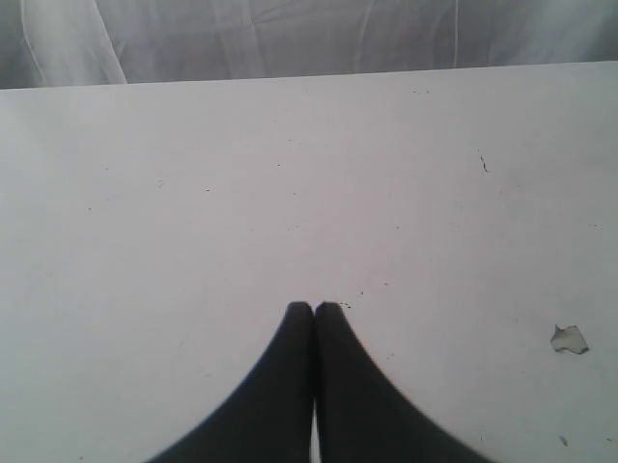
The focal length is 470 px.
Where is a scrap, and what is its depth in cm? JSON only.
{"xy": [570, 339], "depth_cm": 30.0}
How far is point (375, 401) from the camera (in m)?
0.074
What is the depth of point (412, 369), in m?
0.289
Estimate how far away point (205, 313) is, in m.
0.339
